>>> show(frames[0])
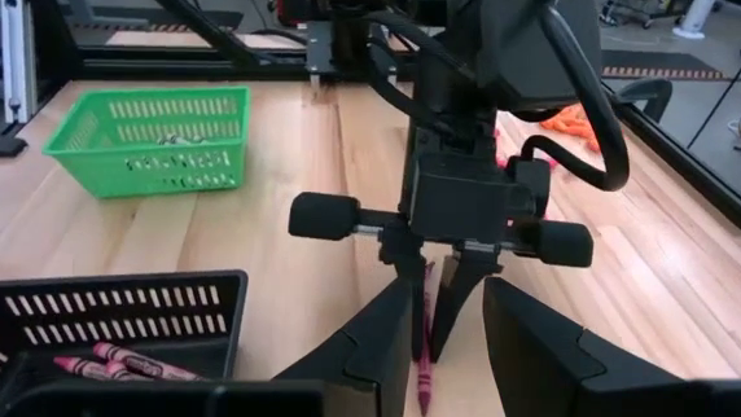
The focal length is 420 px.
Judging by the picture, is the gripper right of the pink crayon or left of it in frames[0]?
right
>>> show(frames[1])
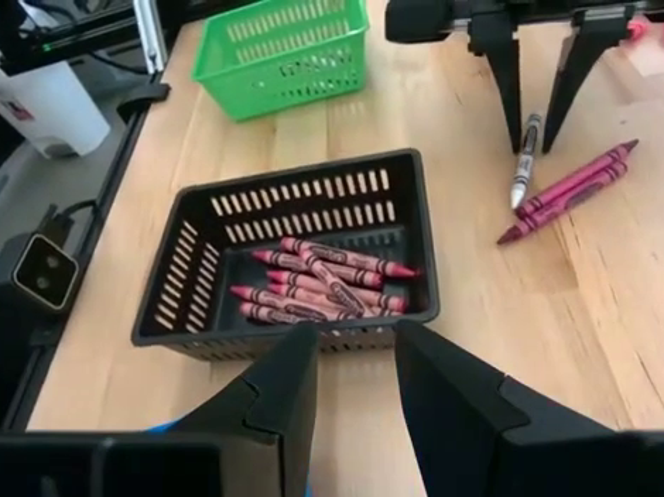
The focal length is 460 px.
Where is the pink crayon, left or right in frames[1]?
right
